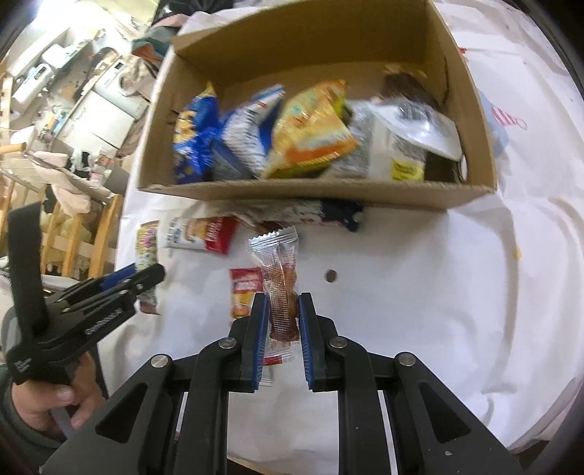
What's the as-the-crow-flies distance from the white tablecloth near 419,310 to the small red FOOD packet near 243,292? 14.9 cm
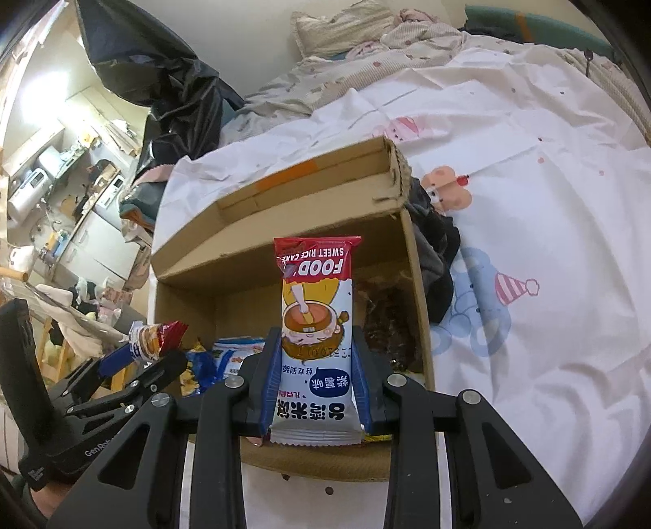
What's the as-the-crow-flies distance from the box near 251,298 to the surface at 171,409? 25.8 cm
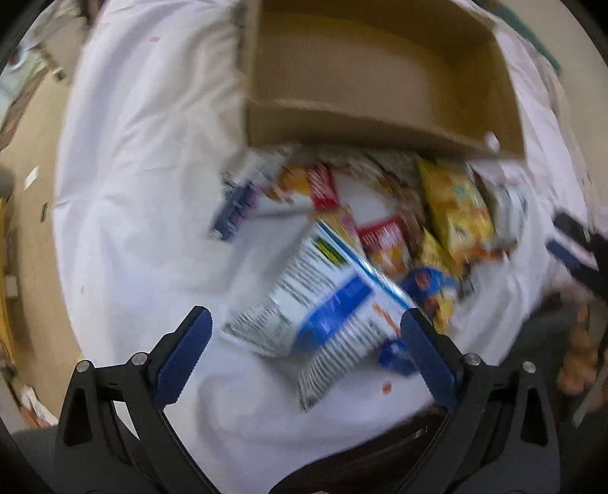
What's the as-the-crow-flies distance from the yellow packet near 456,205 to the open cardboard box near 380,76? 16.5 cm
